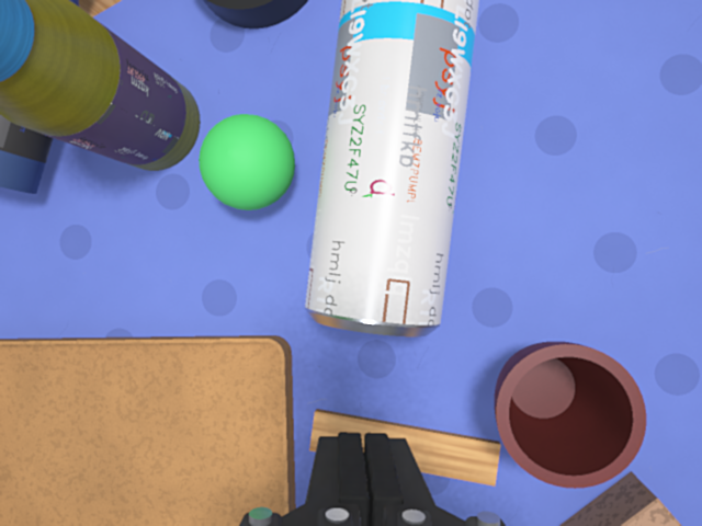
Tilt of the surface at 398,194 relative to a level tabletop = 16 degrees
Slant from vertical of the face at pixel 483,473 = 90 degrees
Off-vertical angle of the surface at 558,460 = 5 degrees
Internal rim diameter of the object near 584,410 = 3.9 cm
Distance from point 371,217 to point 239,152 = 6.1 cm
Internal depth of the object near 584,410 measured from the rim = 4.8 cm
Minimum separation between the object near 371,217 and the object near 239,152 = 1.4 cm
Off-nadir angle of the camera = 9 degrees
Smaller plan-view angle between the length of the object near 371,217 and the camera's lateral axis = 83 degrees
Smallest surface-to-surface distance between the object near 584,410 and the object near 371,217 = 2.8 cm
